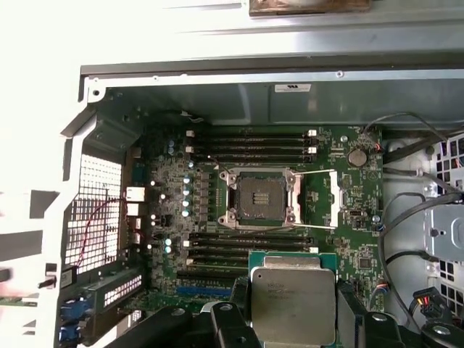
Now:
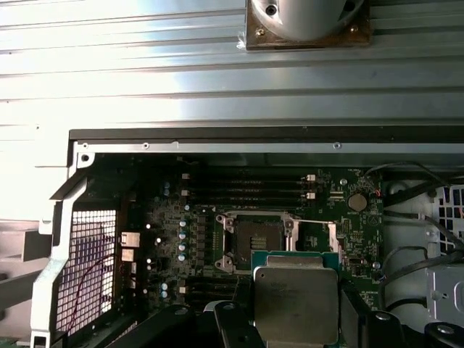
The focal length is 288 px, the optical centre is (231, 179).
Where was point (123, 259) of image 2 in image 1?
[128, 213]
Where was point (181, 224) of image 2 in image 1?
[185, 181]
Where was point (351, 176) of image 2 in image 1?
[351, 133]
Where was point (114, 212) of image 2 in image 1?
[119, 166]
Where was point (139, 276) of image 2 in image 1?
[143, 232]
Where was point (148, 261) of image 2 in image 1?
[153, 217]
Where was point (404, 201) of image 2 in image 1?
[402, 158]
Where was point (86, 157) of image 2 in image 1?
[97, 92]
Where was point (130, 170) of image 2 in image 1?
[137, 122]
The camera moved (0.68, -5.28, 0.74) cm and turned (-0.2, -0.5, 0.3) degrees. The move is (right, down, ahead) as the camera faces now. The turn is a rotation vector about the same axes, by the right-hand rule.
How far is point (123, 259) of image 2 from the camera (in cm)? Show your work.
Same point in image 1: (128, 213)
Lens distortion: small
Without the rotation = (128, 213) rotated by (0.2, 0.5, -0.3) degrees = (131, 212)
Disparity in y = 212 − 259 = -47 px
Pixels from centre = 212 − 179 = 33 px
Depth = (focal length × move down − pixels from centre × move ahead) / disparity = (288 × (-5.28) − 33 × 0.74) / (-47) = (-1520.64 − 24.42) / (-47) = -1545.06 / (-47) = 32.9 cm
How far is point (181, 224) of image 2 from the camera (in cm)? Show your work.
Same point in image 1: (185, 181)
Lens distortion: small
Without the rotation = (185, 181) rotated by (0.2, 0.5, -0.3) degrees = (188, 180)
Disparity in y = 180 − 224 = -44 px
Pixels from centre = 180 − 179 = 1 px
Depth = (focal length × move down − pixels from centre × move ahead) / disparity = (288 × (-5.28) − 1 × 0.74) / (-44) = (-1520.64 − 0.74) / (-44) = -1521.38 / (-44) = 34.6 cm
